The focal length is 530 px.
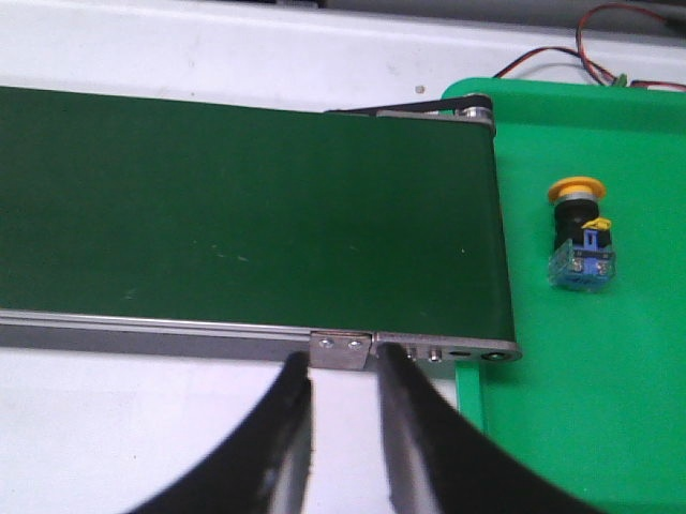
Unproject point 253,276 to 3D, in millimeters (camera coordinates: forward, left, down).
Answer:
(286, 47, 17)

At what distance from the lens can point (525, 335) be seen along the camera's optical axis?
1.143 feet

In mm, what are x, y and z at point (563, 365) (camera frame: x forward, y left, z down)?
(341, -143, 78)

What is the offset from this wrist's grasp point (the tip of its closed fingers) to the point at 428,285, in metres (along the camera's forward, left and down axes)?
(0.173, -0.046, -0.010)

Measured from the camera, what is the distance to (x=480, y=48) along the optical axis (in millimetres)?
473

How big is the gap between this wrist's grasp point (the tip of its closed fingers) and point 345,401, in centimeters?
22.1

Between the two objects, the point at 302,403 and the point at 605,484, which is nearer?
the point at 302,403

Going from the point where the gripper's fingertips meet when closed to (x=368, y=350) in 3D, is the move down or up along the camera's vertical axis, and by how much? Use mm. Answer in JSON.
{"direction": "down", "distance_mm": 27}

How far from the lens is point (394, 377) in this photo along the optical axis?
9.6 centimetres

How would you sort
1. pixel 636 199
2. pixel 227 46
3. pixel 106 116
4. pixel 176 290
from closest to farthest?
pixel 176 290
pixel 106 116
pixel 636 199
pixel 227 46

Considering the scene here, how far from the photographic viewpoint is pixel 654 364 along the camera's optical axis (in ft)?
1.134

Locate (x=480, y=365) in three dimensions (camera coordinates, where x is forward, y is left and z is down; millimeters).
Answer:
(314, -84, 72)

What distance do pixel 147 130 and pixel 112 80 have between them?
13.9 cm

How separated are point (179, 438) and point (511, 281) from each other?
23.7 cm

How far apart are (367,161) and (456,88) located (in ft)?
0.414

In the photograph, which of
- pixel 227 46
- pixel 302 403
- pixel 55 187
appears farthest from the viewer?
pixel 227 46

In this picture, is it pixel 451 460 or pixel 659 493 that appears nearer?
pixel 451 460

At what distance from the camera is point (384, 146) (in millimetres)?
331

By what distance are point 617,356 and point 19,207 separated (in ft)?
1.225

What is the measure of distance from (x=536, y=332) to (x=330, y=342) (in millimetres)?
151

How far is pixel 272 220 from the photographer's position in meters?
0.302

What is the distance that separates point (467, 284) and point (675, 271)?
190 millimetres

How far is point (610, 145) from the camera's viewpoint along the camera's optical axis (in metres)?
0.427

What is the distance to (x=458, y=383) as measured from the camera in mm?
306

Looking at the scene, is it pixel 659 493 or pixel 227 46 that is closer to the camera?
pixel 659 493

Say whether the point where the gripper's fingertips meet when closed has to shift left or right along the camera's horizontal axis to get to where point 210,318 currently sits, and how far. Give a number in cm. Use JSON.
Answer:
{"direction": "left", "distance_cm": 7.0}

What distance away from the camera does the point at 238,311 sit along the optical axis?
0.277m
